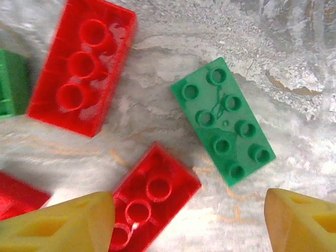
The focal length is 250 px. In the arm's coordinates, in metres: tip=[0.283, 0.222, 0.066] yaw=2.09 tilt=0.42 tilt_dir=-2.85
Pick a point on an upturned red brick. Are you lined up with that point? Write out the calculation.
Upturned red brick: pixel (150, 191)
Where the gripper would land: (183, 174)
Gap right in the picture ≈ -0.017 m
Gap up in the picture ≈ -0.008 m
Picture right, in the arm's axes = (cos(yaw), sin(yaw)) = (cos(2.09), sin(2.09)) = (-0.496, 0.868)
Picture up, in the arm's axes = (-sin(yaw), cos(yaw)) = (-0.868, -0.496)
Move = gap right · picture right + gap up · picture up = -0.017 · (-0.496, 0.868) + (-0.008) · (-0.868, -0.496) = (0.015, -0.011) m
New position = tip + move = (0.283, 0.222) + (0.015, -0.011) = (0.298, 0.211) m
Length of the move = √(0.015² + (-0.011)²) = 0.019 m
Lined up (within 0.02 m)? 0.019 < 0.02, so yes
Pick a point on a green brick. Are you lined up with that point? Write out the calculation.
Green brick: pixel (222, 120)
Where the gripper would land: (183, 174)
Gap right in the picture ≈ 0.022 m
Gap up in the picture ≈ 0.028 m
Picture right, in the arm's axes = (cos(yaw), sin(yaw)) = (cos(2.09), sin(2.09)) = (-0.496, 0.868)
Picture up, in the arm's axes = (-sin(yaw), cos(yaw)) = (-0.868, -0.496)
Move = gap right · picture right + gap up · picture up = 0.022 · (-0.496, 0.868) + 0.028 · (-0.868, -0.496) = (-0.035, 0.005) m
New position = tip + move = (0.283, 0.222) + (-0.035, 0.005) = (0.248, 0.227) m
Length of the move = √((-0.035)² + 0.005²) = 0.035 m
Lined up (within 0.02 m)? 0.035 ≥ 0.02, so no
